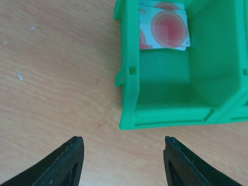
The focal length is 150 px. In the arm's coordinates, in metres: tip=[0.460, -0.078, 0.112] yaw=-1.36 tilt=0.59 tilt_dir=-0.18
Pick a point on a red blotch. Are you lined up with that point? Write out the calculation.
Red blotch: pixel (164, 29)
Going straight down, the gripper lands at: (104, 125)
Error right in the picture ≈ 0.078 m
Error up in the picture ≈ 0.131 m
Picture right, in the arm's axes = (cos(yaw), sin(yaw)) = (cos(-1.36), sin(-1.36)) = (0.209, -0.978)
Picture up, in the arm's axes = (-sin(yaw), cos(yaw)) = (0.978, 0.209)
Move = error right × picture right + error up × picture up = 0.078 × (0.209, -0.978) + 0.131 × (0.978, 0.209) = (0.144, -0.049) m
Target = tip + move = (0.460, -0.078) + (0.144, -0.049) = (0.604, -0.127) m
Length of the move = √(0.144² + (-0.049)²) = 0.152 m
Lined up (within 0.02 m)? 0.152 ≥ 0.02, so no
